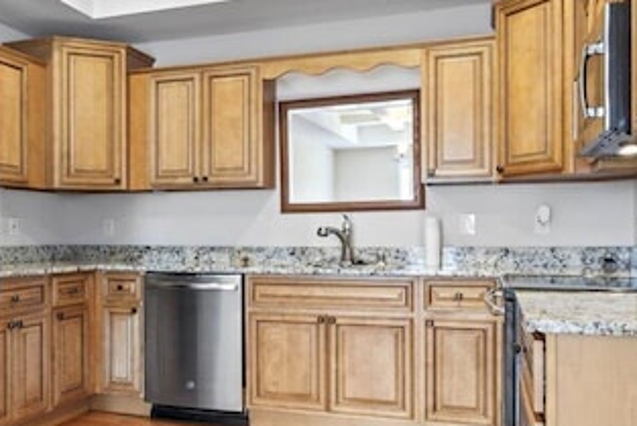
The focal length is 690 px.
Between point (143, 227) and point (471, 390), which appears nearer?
point (471, 390)

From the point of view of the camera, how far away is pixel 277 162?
4384 millimetres

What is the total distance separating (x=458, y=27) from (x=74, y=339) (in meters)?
2.85

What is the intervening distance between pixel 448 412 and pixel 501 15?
6.64 ft

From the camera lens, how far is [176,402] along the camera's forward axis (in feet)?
12.8

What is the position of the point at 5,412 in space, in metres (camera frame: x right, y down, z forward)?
(-1.55, 0.99, 3.24)

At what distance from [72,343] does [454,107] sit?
2.50 m

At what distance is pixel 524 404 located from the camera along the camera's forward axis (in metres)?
1.93

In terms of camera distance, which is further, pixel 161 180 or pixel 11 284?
pixel 161 180

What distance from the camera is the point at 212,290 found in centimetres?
387

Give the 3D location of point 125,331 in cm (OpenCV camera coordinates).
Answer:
(-116, 71, 403)

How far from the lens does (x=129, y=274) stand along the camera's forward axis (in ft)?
13.2

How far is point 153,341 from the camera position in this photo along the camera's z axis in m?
3.95

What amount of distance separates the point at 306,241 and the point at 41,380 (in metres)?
1.76

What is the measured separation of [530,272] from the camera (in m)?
3.97

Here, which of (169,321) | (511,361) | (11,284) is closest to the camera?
(511,361)

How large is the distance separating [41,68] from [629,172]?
3.17 metres

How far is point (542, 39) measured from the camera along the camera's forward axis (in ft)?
11.6

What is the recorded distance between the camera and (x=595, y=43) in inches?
98.0

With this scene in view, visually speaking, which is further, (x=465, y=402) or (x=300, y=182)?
(x=300, y=182)

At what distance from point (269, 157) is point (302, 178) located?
26 centimetres

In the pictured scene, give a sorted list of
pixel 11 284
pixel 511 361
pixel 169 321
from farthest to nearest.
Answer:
pixel 169 321 → pixel 11 284 → pixel 511 361

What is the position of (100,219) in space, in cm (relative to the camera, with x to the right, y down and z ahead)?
(-150, 4, 462)
